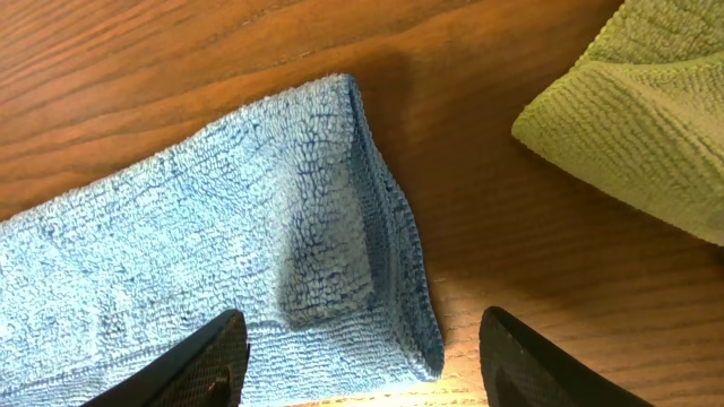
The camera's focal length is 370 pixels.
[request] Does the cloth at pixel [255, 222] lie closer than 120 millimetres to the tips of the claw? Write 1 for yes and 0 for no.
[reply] 1
